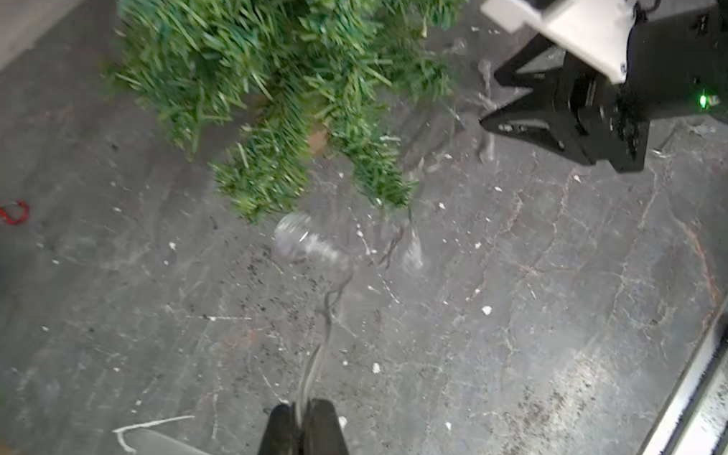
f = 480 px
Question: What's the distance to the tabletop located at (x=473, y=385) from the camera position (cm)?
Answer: 45.5 centimetres

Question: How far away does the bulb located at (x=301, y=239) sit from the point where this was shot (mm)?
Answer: 470 millimetres

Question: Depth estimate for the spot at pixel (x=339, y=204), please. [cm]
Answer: 48.2 centimetres

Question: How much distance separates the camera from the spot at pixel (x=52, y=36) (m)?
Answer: 0.500 metres

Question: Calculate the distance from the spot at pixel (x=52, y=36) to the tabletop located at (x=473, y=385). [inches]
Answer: 22.2 inches

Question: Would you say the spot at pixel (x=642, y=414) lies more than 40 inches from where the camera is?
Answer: no

